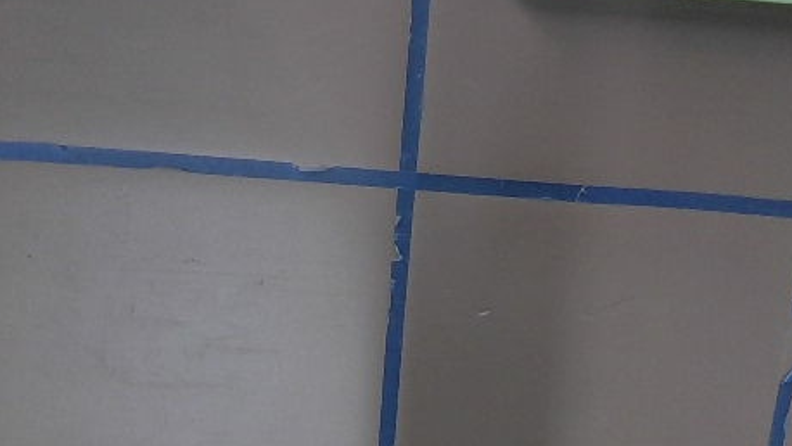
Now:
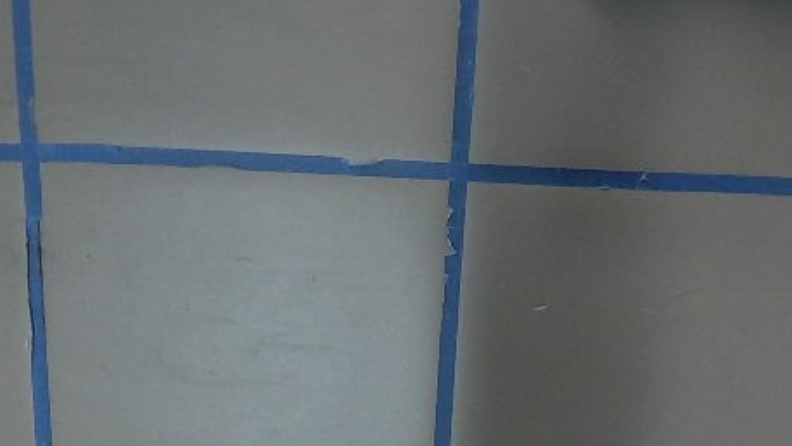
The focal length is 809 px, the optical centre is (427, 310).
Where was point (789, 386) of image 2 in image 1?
[714, 389]
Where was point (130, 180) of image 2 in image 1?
[75, 180]
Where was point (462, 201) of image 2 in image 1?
[409, 209]
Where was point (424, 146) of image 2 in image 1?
[373, 154]
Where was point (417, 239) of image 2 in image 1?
[365, 245]
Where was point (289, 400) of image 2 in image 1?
[234, 402]
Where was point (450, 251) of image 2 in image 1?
[397, 257]
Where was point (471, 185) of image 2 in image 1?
[418, 194]
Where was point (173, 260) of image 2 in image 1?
[118, 261]
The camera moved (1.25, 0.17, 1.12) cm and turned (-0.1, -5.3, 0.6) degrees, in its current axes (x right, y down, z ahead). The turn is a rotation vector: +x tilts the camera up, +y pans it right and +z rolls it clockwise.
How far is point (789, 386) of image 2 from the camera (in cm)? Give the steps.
Same point in image 1: (714, 389)
Lens distortion: small
With the camera's turn undone = (714, 389) rotated by (0.1, 5.3, -0.6) degrees = (802, 387)
Disparity in x = 802 − 789 = 13 px
Pixels from centre = 802 − 427 = 375 px
Depth = (focal length × move right − pixels from centre × move ahead) ÷ disparity = (809 × 1.25 − 375 × 1.12) ÷ 13 = (1011.25 − 420) ÷ 13 = 591.25 ÷ 13 = 45.5 cm
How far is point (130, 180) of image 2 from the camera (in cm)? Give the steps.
Same point in image 1: (75, 180)
Lens distortion: small
With the camera's turn undone = (75, 180) rotated by (0.1, 5.3, -0.6) degrees = (159, 186)
Disparity in x = 159 − 130 = 29 px
Pixels from centre = 159 − 427 = -268 px
Depth = (focal length × move right − pixels from centre × move ahead) ÷ disparity = (809 × 1.25 − (-268) × 1.12) ÷ 29 = (1011.25 − (-300.16)) ÷ 29 = 1311.41 ÷ 29 = 45.2 cm
